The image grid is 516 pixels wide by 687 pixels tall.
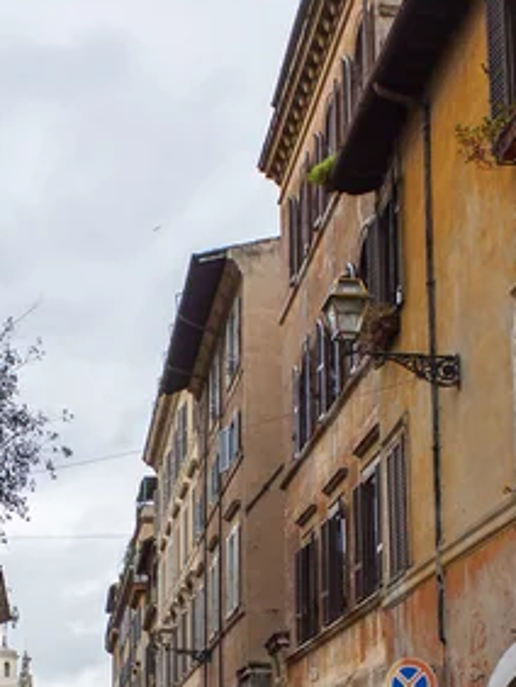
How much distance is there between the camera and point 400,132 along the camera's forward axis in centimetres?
1938

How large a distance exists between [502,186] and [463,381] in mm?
2177

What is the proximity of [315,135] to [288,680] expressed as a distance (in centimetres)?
916

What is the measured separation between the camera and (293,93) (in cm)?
2678

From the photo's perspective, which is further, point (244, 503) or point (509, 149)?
point (244, 503)

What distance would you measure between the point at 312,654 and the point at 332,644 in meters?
1.54

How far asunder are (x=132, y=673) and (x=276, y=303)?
4598 centimetres

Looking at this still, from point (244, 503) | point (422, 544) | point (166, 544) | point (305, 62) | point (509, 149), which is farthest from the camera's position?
point (166, 544)

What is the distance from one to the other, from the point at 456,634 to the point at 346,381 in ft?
21.1

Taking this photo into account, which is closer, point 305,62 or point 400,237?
point 400,237

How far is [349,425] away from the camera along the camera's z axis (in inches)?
862

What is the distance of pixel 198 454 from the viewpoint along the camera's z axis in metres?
42.6

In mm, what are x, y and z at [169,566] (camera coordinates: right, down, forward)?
(-3032, 7632, 52514)

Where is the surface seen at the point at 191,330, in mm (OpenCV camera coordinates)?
(-1731, -342, 39994)

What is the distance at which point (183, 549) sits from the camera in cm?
4692

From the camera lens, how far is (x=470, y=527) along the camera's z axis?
51.3 ft

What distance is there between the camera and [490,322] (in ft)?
50.5

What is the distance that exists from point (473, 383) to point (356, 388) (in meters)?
5.69

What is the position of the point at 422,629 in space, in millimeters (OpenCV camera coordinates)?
(1865, 3241, 17463)

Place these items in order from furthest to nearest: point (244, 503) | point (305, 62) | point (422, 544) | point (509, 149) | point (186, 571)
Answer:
point (186, 571)
point (244, 503)
point (305, 62)
point (422, 544)
point (509, 149)

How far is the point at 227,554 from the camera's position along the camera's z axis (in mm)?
35823

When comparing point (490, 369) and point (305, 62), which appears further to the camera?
point (305, 62)

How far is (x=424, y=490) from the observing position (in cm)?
1762
